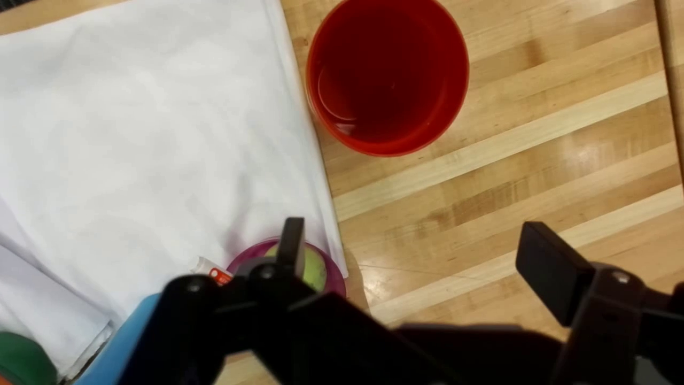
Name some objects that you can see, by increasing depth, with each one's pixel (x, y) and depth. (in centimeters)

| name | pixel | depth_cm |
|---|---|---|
| blue object | [106, 369] | 29.2 |
| red bowl | [384, 77] | 34.9 |
| white cloth | [33, 306] | 36.3 |
| white cloth | [140, 140] | 36.4 |

